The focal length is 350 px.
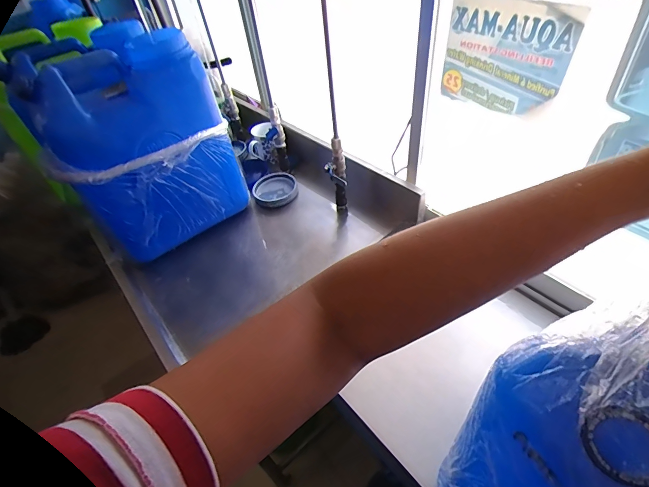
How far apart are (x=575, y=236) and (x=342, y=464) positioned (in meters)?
1.317

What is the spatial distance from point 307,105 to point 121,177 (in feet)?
2.349

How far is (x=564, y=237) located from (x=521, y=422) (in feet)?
0.425

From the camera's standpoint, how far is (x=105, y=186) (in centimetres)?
66.6

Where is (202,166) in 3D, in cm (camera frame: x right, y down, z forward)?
(-26.6, -16.8, 76.7)

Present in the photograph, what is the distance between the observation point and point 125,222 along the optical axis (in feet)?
2.383

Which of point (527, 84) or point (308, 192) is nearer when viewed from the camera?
point (527, 84)

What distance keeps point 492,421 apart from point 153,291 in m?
0.697

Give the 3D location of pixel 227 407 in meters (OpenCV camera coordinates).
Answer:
(-0.055, 0.093, 0.199)

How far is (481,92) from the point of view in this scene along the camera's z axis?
23.07 inches

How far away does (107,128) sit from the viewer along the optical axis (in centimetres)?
63.6

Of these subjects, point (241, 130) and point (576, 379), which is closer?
point (576, 379)

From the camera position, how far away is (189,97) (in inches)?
27.51

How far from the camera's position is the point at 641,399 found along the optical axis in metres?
0.185

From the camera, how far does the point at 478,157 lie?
2.446ft

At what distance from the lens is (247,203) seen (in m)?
0.913

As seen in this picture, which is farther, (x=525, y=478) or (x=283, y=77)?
(x=283, y=77)

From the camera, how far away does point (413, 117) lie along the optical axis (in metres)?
0.713

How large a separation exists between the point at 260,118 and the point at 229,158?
1.450 ft

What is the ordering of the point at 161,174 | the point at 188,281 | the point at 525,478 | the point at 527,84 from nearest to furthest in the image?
1. the point at 525,478
2. the point at 527,84
3. the point at 161,174
4. the point at 188,281

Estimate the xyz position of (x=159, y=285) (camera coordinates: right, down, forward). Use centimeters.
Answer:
(-36.1, 9.3, 76.9)

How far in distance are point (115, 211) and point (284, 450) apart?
881 millimetres

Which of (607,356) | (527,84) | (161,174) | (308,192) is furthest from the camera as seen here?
(308,192)
